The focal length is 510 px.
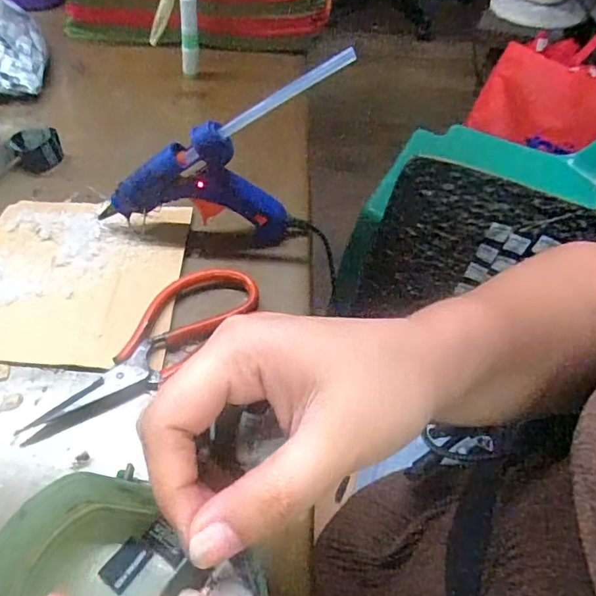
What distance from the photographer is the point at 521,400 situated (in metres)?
0.250

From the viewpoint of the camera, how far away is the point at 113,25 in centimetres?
58.4

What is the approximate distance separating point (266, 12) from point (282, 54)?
0.052 m

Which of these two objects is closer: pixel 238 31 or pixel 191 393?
pixel 191 393

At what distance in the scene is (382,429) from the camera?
0.557 feet

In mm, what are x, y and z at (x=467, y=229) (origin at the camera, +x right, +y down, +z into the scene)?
(226, -94, 746)

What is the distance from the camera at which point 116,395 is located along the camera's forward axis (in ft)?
1.001

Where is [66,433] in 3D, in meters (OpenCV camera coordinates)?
(-0.139, 0.081, 0.290)

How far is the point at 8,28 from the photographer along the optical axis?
0.494 metres

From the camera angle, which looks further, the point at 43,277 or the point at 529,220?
the point at 529,220

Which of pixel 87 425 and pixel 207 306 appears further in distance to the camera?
pixel 207 306

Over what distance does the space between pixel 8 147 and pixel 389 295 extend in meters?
0.615

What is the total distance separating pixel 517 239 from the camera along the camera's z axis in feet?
2.336

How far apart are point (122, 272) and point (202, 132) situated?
11.9 cm

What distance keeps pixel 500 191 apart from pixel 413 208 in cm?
11.6

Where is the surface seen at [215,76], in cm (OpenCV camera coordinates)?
(-9.5, -24.7, 56.6)

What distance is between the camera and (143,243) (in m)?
0.390

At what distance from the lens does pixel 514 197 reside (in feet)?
2.256

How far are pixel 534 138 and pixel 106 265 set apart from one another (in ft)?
4.398

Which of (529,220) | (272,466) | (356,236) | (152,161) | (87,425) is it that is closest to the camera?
(272,466)

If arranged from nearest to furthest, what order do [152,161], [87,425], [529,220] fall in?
[87,425]
[152,161]
[529,220]

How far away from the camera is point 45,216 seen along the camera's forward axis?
395mm

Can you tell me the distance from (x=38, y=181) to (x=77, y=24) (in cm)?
27.6
